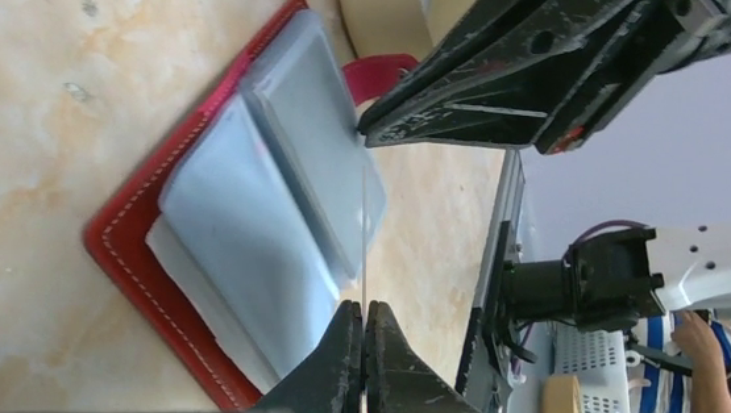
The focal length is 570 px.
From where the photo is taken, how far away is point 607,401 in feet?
2.639

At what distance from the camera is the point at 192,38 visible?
182 mm

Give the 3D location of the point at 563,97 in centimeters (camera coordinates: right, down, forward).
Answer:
(8.2, -4.5, 23.8)

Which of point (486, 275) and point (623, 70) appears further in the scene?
point (486, 275)

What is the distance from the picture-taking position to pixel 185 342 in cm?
15.5

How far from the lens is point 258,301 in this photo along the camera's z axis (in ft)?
0.582

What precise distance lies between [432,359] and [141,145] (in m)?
0.269

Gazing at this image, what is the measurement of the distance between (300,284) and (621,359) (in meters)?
0.783

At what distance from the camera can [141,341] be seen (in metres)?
0.146

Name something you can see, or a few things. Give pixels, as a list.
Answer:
- clear sleeve (304, 107)

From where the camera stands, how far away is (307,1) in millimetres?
252

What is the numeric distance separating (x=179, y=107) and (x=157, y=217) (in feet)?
0.131

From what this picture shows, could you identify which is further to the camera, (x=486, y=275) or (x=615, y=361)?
(x=615, y=361)

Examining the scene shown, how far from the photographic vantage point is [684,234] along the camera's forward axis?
1.632 feet

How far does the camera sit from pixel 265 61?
7.99 inches

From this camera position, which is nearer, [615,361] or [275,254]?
[275,254]

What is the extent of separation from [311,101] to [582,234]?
0.704 m

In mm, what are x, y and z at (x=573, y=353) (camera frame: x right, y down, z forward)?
(339, 239, 912)
